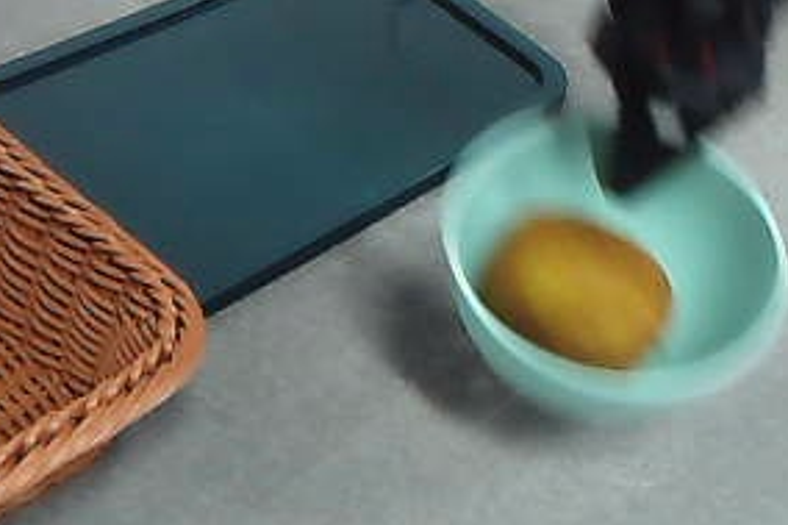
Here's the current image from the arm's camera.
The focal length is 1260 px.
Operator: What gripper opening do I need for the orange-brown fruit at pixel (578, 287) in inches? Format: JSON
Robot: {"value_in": 2.8}
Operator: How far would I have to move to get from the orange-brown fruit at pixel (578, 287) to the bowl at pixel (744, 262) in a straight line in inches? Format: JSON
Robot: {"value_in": 2.7}
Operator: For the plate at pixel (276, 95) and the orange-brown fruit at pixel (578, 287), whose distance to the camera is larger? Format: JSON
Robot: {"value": "plate"}
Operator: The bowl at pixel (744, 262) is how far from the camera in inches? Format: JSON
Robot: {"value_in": 18.8}
